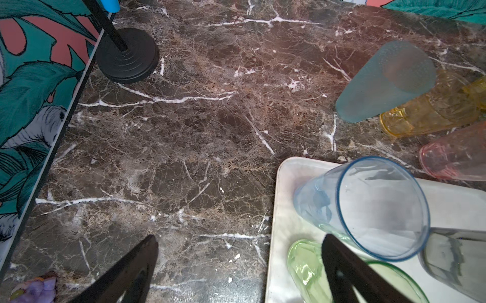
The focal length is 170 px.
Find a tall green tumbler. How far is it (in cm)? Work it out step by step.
Location: (397, 76)
Edge pixels: (370, 58), (394, 107)
Apparent size = sqrt((394 - 370)**2 + (107 - 58)**2) = 55 px
True size ~ 7.3 cm
Depth = focal length * true size / apparent size = 170 * 7.3 / 55 = 22.6 cm
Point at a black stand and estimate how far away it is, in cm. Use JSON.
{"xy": [127, 52], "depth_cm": 31.9}
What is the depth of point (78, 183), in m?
0.275
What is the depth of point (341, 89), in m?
0.346
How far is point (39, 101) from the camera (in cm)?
30.1
